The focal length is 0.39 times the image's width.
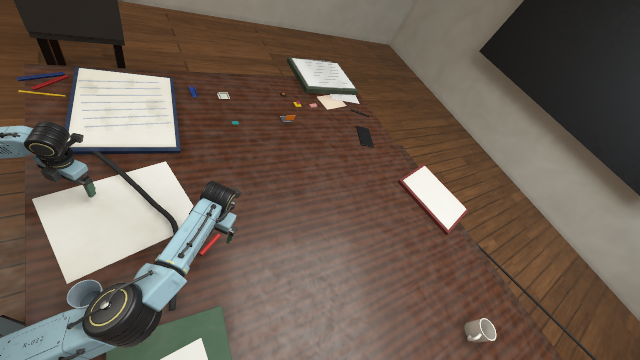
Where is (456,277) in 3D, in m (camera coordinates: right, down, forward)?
(0.653, 0.467, 1.270)

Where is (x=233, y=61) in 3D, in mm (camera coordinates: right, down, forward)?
(-929, -1273, 2850)

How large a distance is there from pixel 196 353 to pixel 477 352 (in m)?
1.066

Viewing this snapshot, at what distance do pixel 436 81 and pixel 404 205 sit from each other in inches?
146.55

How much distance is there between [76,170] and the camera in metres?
0.747

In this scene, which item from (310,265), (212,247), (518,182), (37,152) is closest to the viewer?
(37,152)

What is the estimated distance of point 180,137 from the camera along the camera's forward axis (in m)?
1.129

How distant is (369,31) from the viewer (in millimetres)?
4510

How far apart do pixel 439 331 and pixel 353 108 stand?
1330mm

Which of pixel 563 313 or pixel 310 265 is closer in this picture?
pixel 310 265

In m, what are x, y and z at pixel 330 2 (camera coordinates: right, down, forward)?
(0.149, -2.513, 3.756)

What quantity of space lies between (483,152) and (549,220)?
1187 mm

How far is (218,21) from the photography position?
10.470 ft

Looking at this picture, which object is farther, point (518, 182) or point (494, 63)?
point (518, 182)

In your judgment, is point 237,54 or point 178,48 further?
point 237,54

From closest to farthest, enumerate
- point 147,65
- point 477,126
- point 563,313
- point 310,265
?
point 310,265
point 147,65
point 563,313
point 477,126

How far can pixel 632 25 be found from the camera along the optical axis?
247.0cm

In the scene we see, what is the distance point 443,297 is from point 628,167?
117.83 inches

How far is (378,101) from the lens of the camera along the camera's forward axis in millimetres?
3568

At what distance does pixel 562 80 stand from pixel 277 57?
3.229 m

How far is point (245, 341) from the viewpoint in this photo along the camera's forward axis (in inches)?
31.51

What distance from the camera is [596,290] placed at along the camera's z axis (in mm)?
2982

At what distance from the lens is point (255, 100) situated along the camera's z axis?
57.10 inches
